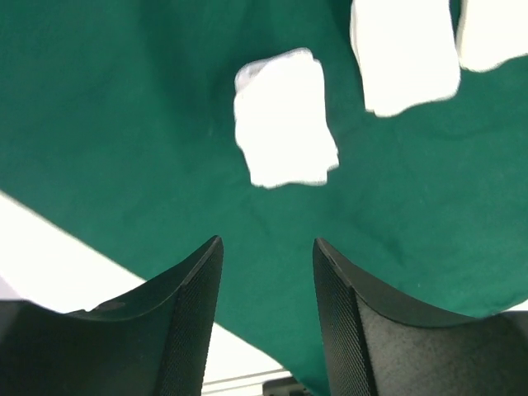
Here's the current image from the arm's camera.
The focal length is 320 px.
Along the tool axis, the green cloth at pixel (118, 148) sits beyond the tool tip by 6.6 centimeters.
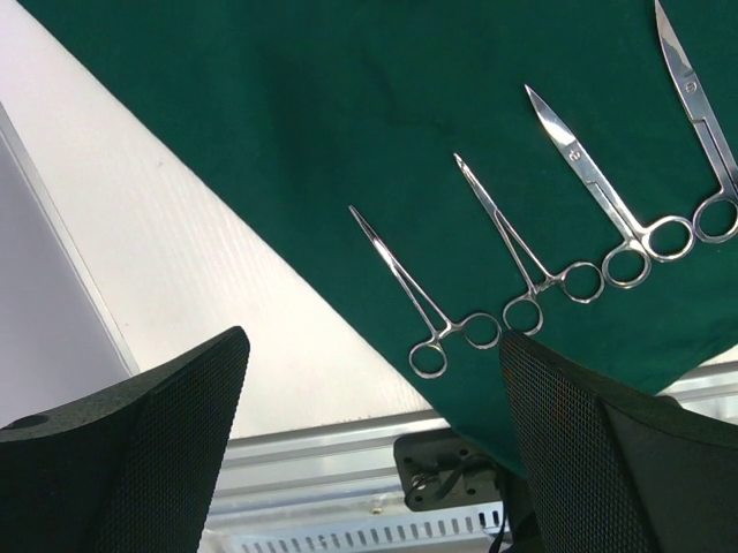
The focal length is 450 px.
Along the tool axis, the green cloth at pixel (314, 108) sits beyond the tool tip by 14.0 centimeters.
